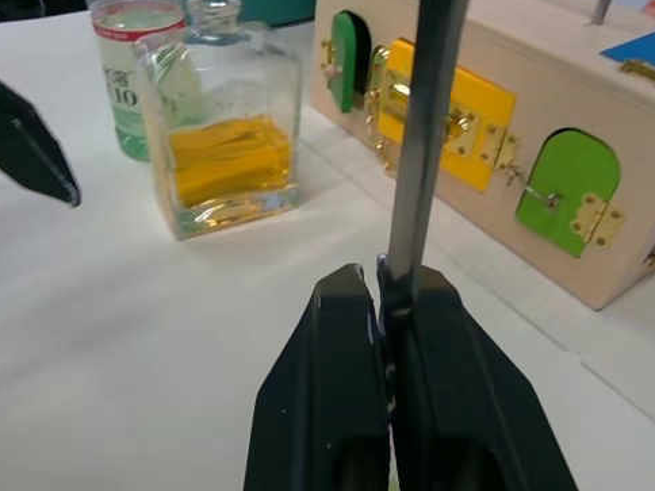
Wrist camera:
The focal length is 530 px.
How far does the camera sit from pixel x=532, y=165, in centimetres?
Around 32.2 cm
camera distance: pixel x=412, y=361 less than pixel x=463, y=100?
Yes
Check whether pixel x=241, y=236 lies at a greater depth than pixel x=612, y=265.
Yes
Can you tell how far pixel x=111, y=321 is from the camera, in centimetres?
Around 29.0 cm
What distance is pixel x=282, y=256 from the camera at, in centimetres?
Around 34.2 cm
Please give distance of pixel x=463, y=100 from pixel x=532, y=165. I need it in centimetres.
Around 6.1 cm
